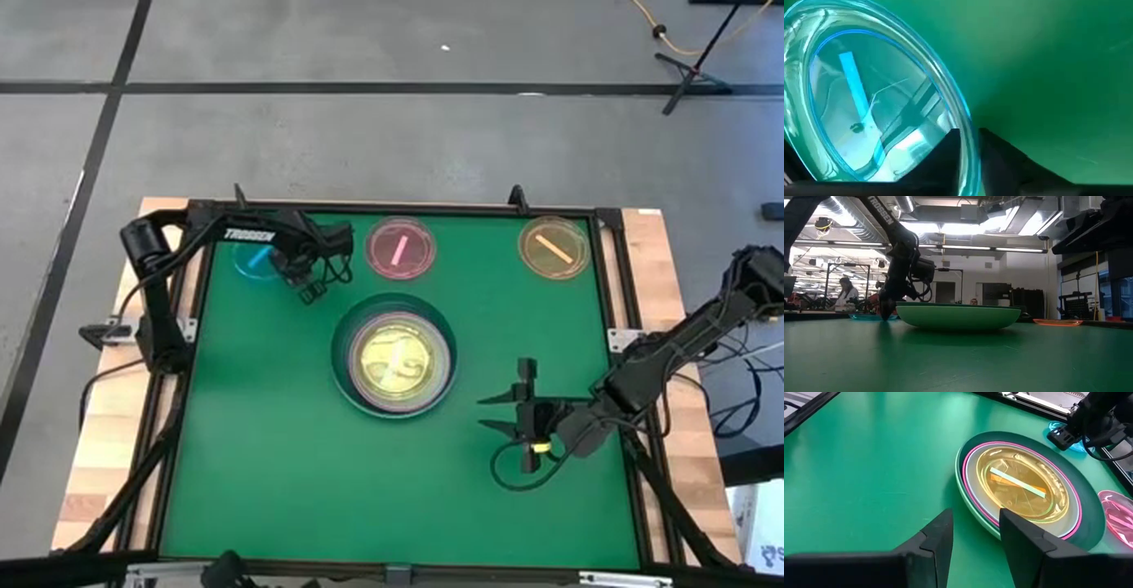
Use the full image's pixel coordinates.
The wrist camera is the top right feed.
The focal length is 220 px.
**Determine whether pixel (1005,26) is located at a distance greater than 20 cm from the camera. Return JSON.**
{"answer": false}

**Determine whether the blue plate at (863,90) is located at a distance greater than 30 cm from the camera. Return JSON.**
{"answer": false}

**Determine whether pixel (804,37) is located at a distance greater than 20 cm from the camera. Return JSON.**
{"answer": false}

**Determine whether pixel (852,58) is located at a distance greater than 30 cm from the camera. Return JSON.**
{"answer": false}

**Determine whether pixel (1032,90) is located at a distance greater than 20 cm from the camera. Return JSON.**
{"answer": false}

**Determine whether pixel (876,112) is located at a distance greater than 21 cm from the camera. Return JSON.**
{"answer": false}

